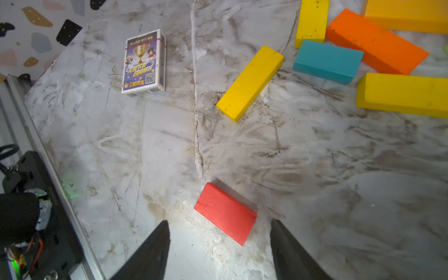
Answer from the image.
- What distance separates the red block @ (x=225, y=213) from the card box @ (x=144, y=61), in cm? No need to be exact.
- 22 centimetres or so.
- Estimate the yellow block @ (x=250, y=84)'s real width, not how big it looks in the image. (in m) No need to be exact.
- 0.03 metres
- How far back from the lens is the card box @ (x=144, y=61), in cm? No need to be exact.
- Maybe 23 centimetres.
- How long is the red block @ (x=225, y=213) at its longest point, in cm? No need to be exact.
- Around 6 centimetres long.
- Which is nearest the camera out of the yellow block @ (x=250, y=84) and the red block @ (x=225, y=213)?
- Going with the red block.
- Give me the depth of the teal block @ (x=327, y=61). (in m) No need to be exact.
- Somewhere near 0.17 metres.
